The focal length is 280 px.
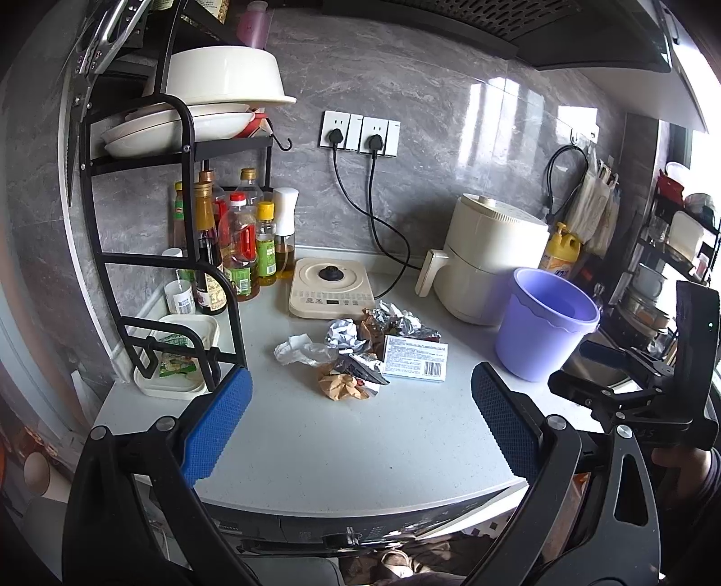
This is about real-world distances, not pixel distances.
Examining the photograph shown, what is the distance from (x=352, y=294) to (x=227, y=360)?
1.016ft

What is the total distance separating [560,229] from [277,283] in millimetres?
823

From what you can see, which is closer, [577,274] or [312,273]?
[312,273]

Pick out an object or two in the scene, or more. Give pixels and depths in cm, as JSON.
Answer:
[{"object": "white tray", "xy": [178, 361], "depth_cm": 34.2}, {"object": "cream cooktop", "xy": [331, 293], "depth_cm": 57.2}, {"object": "purple bucket", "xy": [545, 322], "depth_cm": 37.2}, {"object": "black rack", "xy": [191, 218], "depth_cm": 22.7}, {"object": "white barcode box", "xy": [416, 359], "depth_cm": 42.9}]

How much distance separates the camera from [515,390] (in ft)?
1.399

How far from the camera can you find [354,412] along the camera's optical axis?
0.365 meters

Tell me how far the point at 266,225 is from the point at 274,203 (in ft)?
0.177

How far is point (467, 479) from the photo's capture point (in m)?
0.282

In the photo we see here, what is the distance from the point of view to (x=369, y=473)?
28.7 cm

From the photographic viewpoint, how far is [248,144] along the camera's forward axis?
1.177 feet

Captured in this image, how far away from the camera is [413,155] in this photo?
23.68 inches

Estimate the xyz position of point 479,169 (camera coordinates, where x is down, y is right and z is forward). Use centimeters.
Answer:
(-31.2, 31.1, 62.9)

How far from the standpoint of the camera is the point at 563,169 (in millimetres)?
629

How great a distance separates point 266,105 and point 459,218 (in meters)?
0.441

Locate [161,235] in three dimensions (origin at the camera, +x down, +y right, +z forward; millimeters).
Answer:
(-102, -376, 421)

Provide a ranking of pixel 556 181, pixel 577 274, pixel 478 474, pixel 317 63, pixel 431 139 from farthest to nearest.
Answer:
pixel 577 274
pixel 556 181
pixel 431 139
pixel 317 63
pixel 478 474

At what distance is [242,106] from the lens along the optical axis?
0.241 meters
